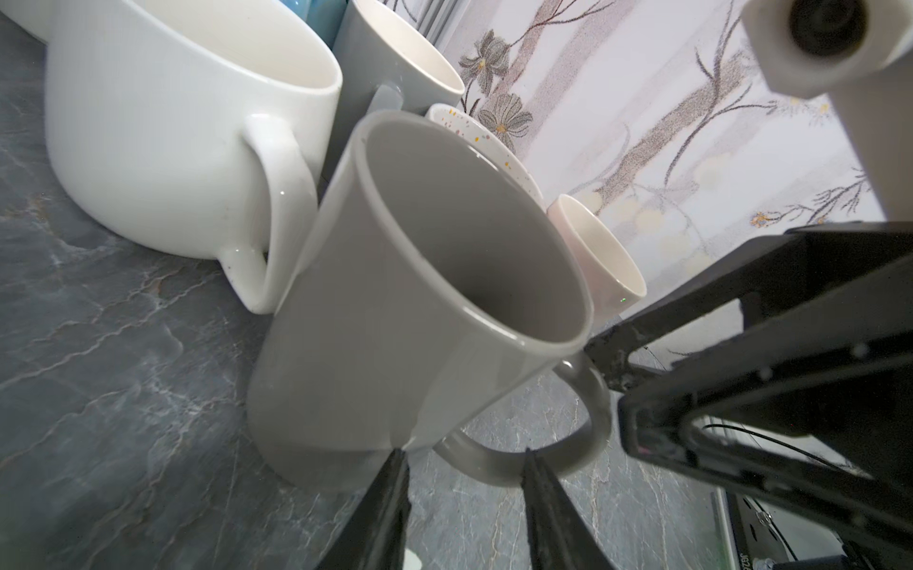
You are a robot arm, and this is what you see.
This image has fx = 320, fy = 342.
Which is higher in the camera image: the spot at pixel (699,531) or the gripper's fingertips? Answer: the gripper's fingertips
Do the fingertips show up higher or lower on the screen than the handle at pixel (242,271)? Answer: lower
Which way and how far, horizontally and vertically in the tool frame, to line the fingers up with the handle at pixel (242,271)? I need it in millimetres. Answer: left: 98 millimetres, up: 28 millimetres
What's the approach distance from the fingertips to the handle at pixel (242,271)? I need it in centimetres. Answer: 6.8 centimetres
